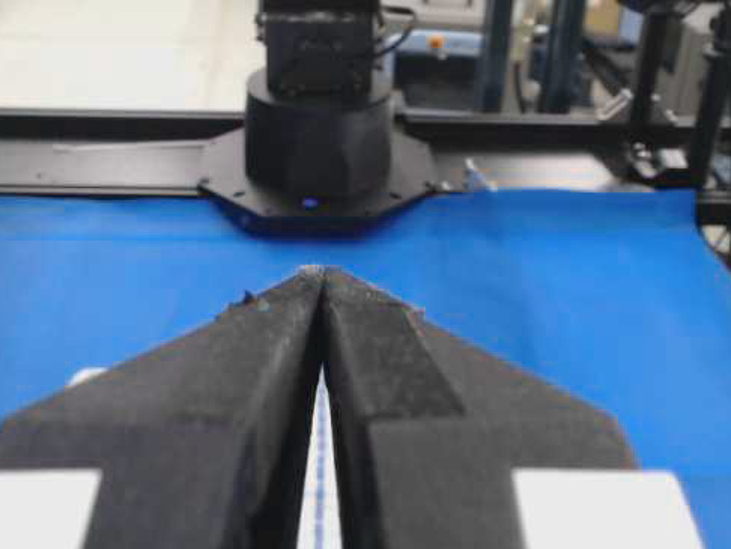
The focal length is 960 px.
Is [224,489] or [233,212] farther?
[233,212]

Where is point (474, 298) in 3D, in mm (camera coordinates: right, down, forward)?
(79, 18, 705)

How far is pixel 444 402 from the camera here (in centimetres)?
10.0

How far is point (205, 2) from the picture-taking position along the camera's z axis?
16.393ft

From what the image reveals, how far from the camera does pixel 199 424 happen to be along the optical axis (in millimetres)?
91

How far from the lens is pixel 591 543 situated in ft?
0.247

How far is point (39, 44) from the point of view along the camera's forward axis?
14.355ft

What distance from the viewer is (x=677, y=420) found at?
60.0cm

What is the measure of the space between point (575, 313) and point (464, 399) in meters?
0.611

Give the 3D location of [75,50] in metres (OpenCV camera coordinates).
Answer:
(-1.328, -1.029, 4.312)

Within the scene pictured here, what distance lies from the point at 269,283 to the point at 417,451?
24.52 inches

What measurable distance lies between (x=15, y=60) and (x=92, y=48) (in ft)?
1.155

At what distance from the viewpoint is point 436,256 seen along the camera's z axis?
753mm

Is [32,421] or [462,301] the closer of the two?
[32,421]

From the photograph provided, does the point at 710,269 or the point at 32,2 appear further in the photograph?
the point at 32,2

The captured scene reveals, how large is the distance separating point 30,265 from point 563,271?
0.407 metres

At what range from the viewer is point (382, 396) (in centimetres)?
10.1
